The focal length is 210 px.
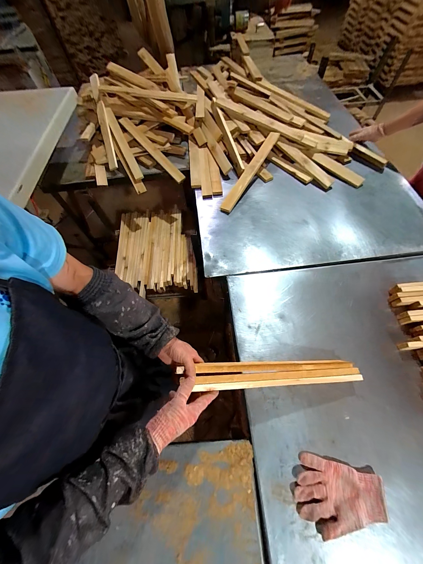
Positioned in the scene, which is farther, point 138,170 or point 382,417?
point 138,170

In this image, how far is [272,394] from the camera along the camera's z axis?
1.977 ft

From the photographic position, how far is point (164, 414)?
1.405ft

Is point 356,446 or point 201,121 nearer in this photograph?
point 356,446

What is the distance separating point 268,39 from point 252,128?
128.6cm

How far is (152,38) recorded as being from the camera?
140.9 centimetres

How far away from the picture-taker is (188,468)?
0.56 meters

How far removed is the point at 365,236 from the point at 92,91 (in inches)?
58.45

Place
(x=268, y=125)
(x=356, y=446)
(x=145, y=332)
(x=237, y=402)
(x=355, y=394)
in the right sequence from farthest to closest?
(x=237, y=402), (x=268, y=125), (x=355, y=394), (x=356, y=446), (x=145, y=332)

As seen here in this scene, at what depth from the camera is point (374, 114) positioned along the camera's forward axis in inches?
68.78

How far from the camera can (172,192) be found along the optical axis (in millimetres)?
1944

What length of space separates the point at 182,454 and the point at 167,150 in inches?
51.39

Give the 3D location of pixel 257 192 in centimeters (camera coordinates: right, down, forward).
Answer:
(21.5, -42.2, 98.7)

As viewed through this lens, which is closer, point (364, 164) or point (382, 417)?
point (382, 417)

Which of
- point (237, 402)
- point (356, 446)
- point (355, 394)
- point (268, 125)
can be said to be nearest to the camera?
point (356, 446)

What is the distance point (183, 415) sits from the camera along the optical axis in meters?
0.45

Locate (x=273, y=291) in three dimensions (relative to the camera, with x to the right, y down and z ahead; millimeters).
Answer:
(226, 35, 765)

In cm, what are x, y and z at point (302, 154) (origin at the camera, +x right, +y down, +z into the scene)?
(43.7, -61.0, 100.5)

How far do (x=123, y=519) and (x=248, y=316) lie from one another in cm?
61.7

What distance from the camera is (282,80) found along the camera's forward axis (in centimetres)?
144.8

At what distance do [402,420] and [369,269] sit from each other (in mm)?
478

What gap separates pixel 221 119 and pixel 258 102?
345 mm

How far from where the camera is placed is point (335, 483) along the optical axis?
0.50 metres
